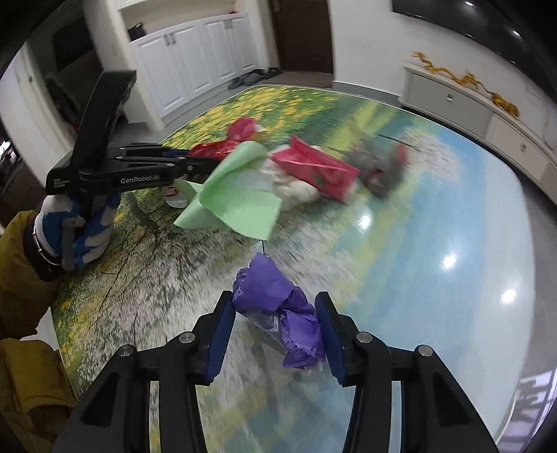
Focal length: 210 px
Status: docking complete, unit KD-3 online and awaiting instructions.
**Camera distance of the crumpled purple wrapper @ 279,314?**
Depth: 10 centimetres.

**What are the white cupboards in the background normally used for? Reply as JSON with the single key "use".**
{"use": "storing household items"}

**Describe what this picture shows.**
A black gripper holds a crumpled purple item over a shiny, multicoloured table, with more crumpled items and a second gripper in a gloved hand beyond it.

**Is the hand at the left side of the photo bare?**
No, it is wearing a glove.

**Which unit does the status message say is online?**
Unit KD-3

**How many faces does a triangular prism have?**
Five faces

